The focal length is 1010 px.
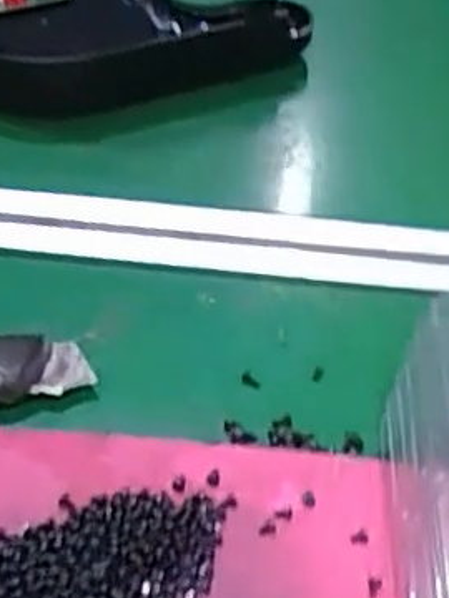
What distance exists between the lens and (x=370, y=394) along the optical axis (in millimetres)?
426

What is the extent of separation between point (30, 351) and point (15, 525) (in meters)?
0.078

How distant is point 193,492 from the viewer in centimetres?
38.3

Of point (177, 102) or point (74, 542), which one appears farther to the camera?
point (177, 102)

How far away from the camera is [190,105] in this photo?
57.0 centimetres

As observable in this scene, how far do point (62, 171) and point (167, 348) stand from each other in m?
0.131

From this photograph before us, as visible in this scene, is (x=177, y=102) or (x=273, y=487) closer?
(x=273, y=487)

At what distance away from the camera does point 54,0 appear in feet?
2.028

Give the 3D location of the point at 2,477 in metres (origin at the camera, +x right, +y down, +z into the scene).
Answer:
(-0.084, 0.068, 0.389)

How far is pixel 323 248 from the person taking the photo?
49.0 cm

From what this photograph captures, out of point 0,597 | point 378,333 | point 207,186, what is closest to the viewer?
point 0,597

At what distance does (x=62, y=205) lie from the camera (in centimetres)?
50.4

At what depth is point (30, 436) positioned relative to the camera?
0.402 meters

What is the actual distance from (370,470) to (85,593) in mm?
117

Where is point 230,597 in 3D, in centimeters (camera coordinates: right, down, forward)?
(0.2, 10.4, 35.9)

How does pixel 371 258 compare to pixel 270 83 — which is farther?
pixel 270 83

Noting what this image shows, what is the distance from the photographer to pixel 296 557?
370 mm

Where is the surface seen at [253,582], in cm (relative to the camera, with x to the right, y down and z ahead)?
(1.0, 10.0, 36.4)

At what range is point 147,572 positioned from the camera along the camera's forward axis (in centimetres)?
35.8

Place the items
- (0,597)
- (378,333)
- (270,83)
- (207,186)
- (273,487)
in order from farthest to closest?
1. (270,83)
2. (207,186)
3. (378,333)
4. (273,487)
5. (0,597)

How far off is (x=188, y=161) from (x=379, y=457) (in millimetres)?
212

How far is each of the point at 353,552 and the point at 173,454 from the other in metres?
0.077

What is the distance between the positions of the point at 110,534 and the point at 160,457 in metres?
0.040
